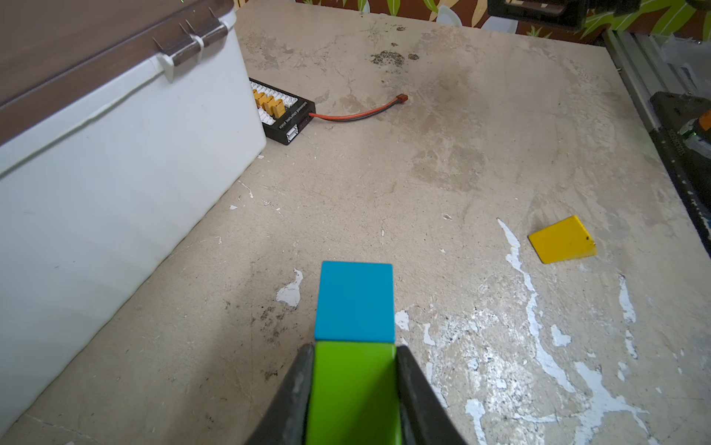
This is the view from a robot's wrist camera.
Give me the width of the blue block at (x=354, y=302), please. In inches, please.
about 1.2 in
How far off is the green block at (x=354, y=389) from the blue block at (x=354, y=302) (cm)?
about 2.7 cm
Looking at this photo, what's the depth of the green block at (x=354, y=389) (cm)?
about 8.1 cm
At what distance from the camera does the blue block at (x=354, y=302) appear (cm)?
about 9.7 cm
